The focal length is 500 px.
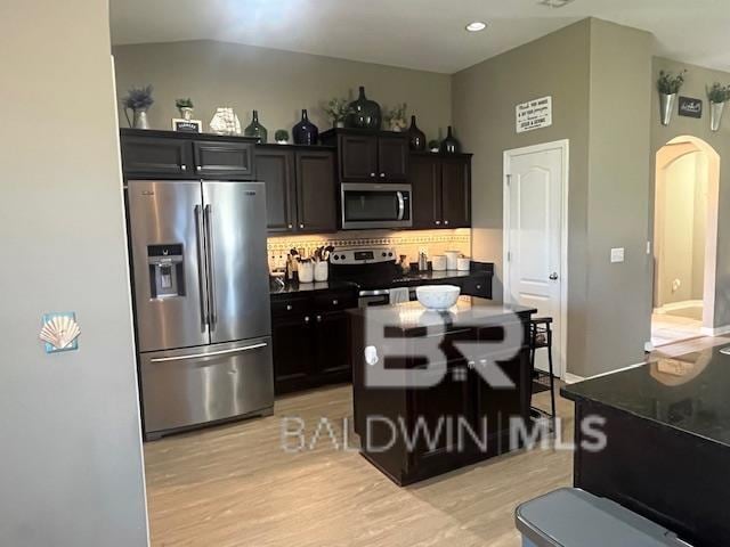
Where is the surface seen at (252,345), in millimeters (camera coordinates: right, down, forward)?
(-866, 558, 3879)

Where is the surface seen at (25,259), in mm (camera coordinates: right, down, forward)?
(-1245, -52, 1847)

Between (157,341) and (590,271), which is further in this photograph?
(590,271)

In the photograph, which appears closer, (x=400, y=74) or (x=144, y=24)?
(x=144, y=24)

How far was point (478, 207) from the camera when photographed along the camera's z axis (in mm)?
5578

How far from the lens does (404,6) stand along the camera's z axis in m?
3.80

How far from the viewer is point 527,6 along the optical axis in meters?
3.89

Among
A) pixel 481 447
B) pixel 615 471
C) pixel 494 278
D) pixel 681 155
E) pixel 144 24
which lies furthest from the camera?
pixel 681 155

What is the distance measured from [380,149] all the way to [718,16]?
10.1 ft

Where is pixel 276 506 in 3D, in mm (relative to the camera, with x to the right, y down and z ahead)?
(-480, 1266, 2730)

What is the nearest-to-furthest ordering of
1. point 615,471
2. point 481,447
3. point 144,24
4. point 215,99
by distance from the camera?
point 615,471 < point 481,447 < point 144,24 < point 215,99

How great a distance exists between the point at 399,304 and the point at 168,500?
1811 millimetres

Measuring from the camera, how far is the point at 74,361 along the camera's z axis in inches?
76.6

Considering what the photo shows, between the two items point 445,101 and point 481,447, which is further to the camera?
point 445,101

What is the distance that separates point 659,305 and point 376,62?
5741 millimetres

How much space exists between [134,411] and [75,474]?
303 millimetres

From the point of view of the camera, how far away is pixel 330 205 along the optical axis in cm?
483

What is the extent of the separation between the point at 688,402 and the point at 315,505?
1938 mm

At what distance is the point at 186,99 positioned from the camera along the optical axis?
4328 millimetres

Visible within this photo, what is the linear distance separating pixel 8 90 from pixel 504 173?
4.32 meters

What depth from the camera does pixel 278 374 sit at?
14.1ft

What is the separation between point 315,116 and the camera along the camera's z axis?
16.6 feet

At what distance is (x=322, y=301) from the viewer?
4430 mm
